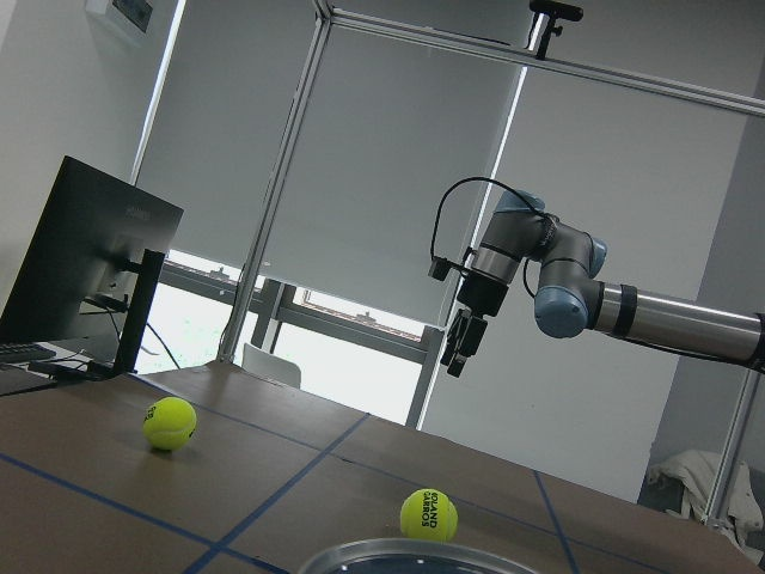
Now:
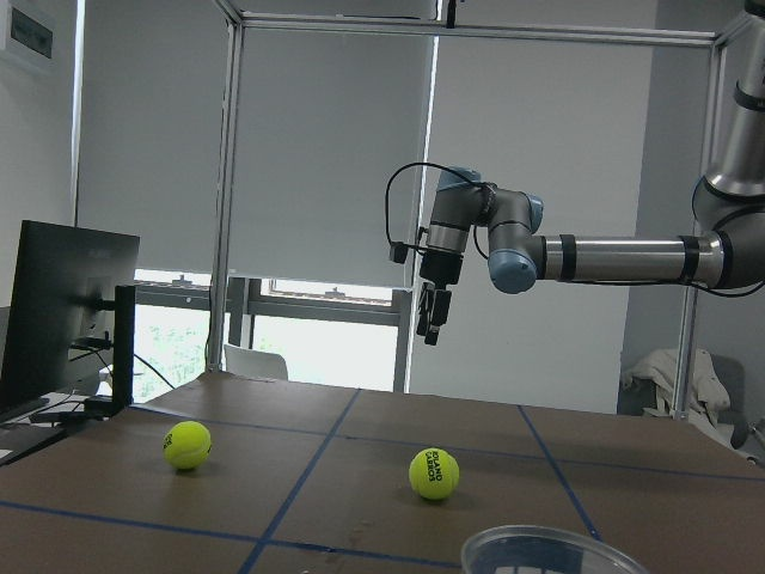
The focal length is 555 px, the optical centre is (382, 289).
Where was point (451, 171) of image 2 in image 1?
[515, 193]
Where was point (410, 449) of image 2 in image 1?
[408, 487]
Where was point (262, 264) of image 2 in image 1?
[299, 270]
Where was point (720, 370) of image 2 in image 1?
[757, 486]
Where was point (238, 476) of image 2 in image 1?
[214, 470]
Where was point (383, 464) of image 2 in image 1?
[374, 496]
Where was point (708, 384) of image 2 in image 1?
[741, 499]
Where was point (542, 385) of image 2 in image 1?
[560, 458]
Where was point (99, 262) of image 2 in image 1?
[135, 223]
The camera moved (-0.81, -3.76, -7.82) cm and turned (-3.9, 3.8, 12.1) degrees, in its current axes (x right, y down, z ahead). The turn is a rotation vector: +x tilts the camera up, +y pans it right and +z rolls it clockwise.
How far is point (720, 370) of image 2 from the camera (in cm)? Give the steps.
Match in image 1: (757, 486)
Lens distortion: small
Corrected for the turn = (757, 486) rotated by (3.9, -3.8, -12.1) degrees = (727, 364)
Parallax in x = 727 − 720 = 7 px, too small to triangulate
Depth by eye ≈ 266.8 cm
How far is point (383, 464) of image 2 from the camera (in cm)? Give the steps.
Match in image 1: (374, 496)
Lens distortion: small
Corrected for the turn = (374, 496) rotated by (3.9, -3.8, -12.1) degrees = (377, 455)
Parallax in y = 455 − 464 = -9 px, too small to triangulate
Depth by eye ≈ 89.6 cm
